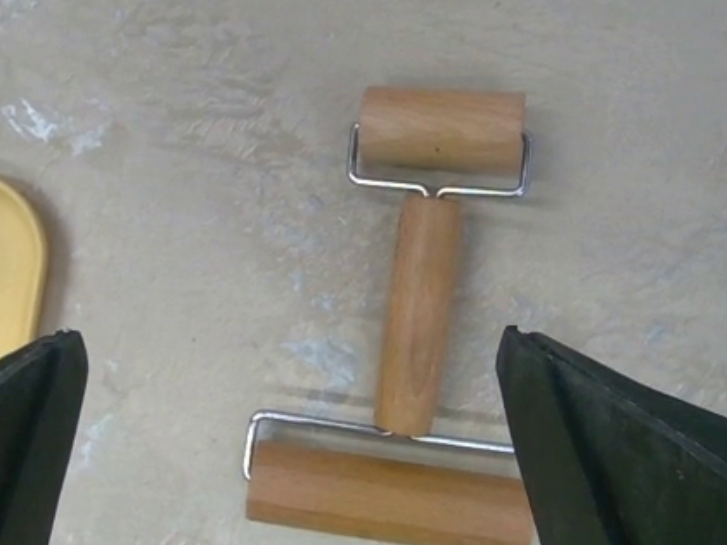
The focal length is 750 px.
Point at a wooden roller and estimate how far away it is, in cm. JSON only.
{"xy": [341, 493], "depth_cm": 27.6}
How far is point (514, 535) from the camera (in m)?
0.271
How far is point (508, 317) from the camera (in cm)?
30.7
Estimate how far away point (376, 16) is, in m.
0.318
